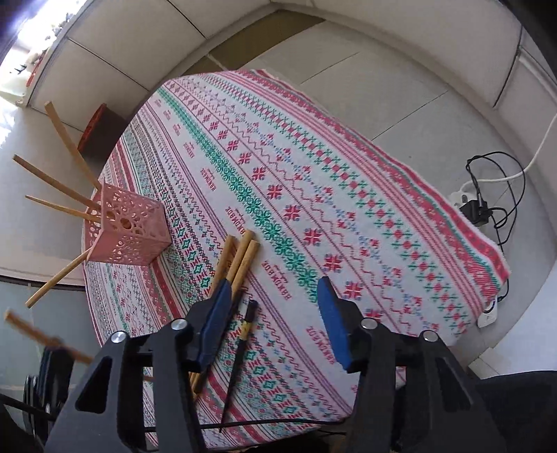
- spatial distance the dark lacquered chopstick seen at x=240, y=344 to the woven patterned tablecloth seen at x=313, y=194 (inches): 6.2
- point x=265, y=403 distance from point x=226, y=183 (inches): 9.5
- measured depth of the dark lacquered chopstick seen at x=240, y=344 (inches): 7.3
